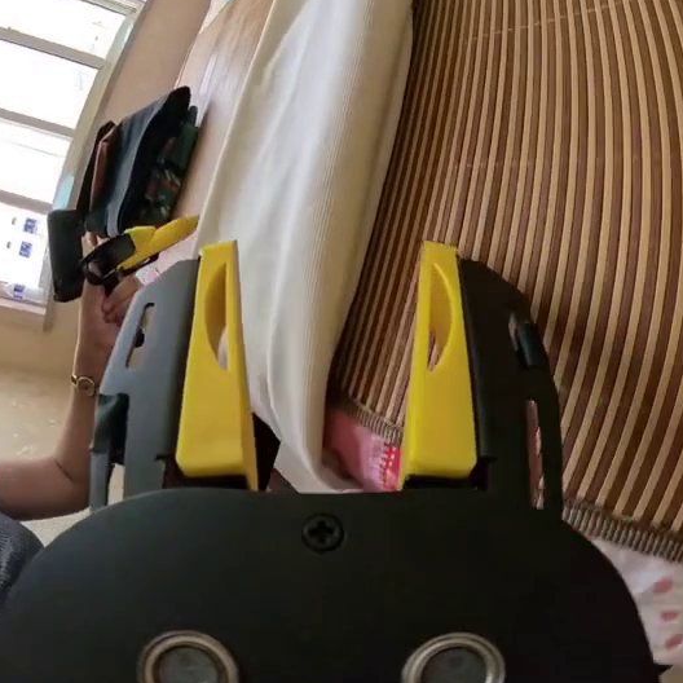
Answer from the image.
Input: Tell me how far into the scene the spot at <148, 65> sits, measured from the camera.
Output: 46.9 inches
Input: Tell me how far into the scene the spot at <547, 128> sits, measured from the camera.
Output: 5.4 inches
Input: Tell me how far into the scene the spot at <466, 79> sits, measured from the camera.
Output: 6.5 inches
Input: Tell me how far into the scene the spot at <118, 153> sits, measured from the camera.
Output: 28.2 inches
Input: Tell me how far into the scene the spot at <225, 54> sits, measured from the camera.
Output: 23.4 inches
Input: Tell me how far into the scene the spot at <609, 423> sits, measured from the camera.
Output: 4.7 inches
